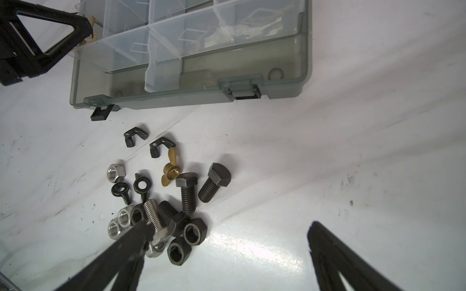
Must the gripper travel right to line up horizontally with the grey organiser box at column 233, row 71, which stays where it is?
Yes
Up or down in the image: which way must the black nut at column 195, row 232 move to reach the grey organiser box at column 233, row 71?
Up
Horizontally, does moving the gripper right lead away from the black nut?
Yes
